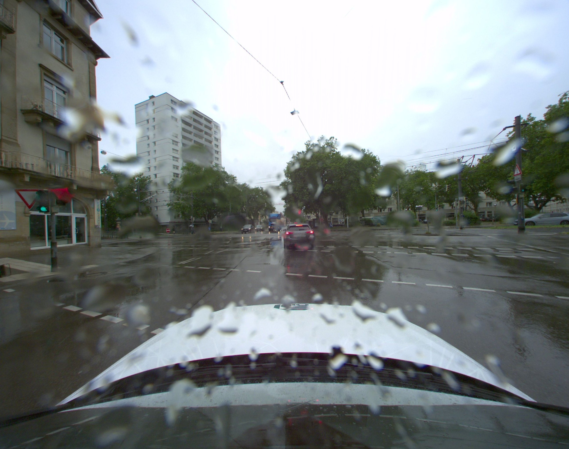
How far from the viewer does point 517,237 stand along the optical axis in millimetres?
12285

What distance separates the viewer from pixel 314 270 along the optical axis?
11.0 meters

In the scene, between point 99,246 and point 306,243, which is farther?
point 99,246

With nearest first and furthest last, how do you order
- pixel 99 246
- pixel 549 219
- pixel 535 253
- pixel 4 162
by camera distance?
1. pixel 535 253
2. pixel 4 162
3. pixel 99 246
4. pixel 549 219

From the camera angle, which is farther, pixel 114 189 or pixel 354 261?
pixel 114 189

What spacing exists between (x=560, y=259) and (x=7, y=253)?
78.4 ft

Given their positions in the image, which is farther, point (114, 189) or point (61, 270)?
point (114, 189)

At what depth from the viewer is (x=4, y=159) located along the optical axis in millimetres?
11032

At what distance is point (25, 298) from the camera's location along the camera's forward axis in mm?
11641

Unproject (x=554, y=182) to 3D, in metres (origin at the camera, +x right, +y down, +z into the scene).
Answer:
(41.48, -6.27, 33.20)

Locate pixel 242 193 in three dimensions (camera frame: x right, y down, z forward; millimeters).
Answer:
(-14568, -9326, 66634)

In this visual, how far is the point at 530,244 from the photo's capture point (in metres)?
9.91

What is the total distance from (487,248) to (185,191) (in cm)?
6652

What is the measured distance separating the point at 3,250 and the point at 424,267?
63.5ft

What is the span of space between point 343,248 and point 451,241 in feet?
22.6

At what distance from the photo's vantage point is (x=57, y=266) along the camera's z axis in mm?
9160

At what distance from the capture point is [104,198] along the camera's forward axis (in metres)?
16.7

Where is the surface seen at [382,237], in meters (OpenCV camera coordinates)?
(6.84, 1.06, 15.48)

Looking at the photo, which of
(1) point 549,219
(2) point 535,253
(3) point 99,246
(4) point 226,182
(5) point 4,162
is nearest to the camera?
(2) point 535,253

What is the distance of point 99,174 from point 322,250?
1726 cm

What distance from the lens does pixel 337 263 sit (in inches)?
295

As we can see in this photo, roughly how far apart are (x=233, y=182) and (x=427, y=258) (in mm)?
67389

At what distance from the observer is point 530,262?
6608 millimetres
